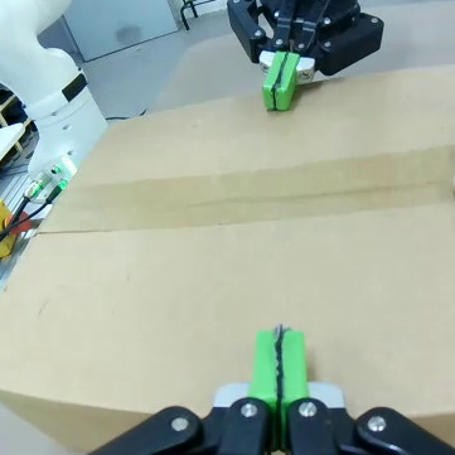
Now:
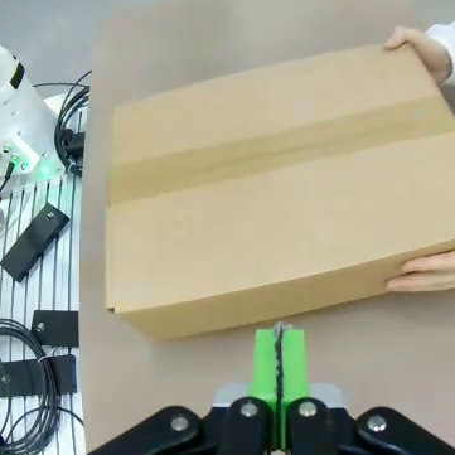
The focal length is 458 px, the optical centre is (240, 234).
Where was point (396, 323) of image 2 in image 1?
out of view
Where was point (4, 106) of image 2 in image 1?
[53, 117]
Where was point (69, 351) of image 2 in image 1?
hidden
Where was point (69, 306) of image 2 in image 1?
hidden
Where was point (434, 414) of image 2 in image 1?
out of view
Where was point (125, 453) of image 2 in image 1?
on the gripper
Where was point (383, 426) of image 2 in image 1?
on the gripper
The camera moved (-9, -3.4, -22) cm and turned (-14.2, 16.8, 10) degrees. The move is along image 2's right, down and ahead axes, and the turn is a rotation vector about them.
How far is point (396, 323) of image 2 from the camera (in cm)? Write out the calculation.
Same point in image 1: out of view, so can't triangulate
Estimated depth: about 46.0 cm
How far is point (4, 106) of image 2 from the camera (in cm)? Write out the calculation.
Same point in image 1: (53, 117)
Lens distortion: too large to triangulate
Estimated depth: about 69.6 cm
